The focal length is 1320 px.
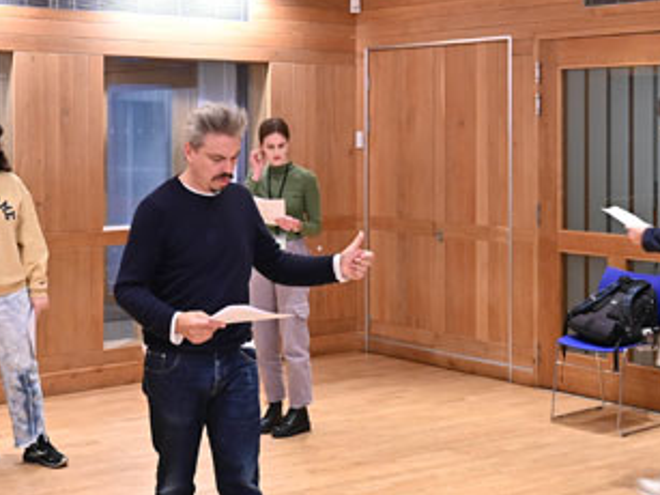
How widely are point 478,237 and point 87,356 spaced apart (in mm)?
2823

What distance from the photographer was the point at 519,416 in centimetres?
799

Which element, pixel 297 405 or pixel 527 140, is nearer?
pixel 297 405

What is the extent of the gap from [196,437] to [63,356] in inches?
183

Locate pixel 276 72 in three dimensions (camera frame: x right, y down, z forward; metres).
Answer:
(-0.39, -1.29, 9.74)

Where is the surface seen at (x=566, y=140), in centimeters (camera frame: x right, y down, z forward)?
(156, -70, 871)

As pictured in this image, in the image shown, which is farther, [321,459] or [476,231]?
[476,231]

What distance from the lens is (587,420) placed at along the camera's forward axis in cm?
785

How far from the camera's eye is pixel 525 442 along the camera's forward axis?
23.9ft

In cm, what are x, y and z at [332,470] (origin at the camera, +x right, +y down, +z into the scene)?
(1, 112, 664)

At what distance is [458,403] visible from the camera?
837cm

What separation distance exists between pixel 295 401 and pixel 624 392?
7.35ft

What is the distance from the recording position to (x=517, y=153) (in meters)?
8.98

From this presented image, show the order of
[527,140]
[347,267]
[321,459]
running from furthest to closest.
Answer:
[527,140] → [321,459] → [347,267]

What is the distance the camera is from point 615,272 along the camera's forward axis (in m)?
7.87

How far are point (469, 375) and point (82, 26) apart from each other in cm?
358

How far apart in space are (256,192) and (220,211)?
3.22 meters

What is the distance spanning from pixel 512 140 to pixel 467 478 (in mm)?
3177

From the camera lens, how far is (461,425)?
7727 millimetres

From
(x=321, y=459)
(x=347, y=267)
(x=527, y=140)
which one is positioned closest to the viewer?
(x=347, y=267)

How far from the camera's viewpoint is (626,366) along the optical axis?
829 centimetres

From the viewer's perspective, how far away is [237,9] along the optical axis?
9483 millimetres

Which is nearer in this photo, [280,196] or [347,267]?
[347,267]
